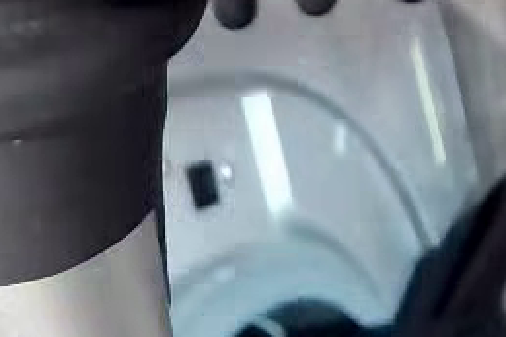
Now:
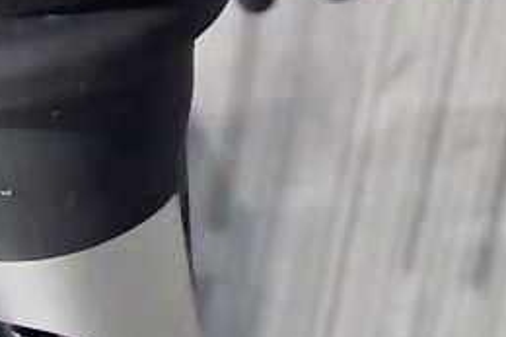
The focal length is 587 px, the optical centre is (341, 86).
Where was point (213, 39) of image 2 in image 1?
out of view
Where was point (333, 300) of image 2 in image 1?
out of view
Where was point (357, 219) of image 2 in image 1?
out of view
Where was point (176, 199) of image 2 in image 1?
on the gripper
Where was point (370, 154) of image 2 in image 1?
out of view
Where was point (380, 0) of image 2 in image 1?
out of view
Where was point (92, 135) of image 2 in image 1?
on the gripper
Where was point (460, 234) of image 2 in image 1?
out of view
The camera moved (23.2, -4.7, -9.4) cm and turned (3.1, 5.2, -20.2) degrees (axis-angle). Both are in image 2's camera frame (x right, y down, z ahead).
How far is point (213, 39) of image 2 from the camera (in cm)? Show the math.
Same point in image 1: out of view, so can't triangulate
Depth by eye ~ 72.7 cm
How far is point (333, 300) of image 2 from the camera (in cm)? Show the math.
Same point in image 1: out of view, so can't triangulate
Depth by eye ~ 66.5 cm
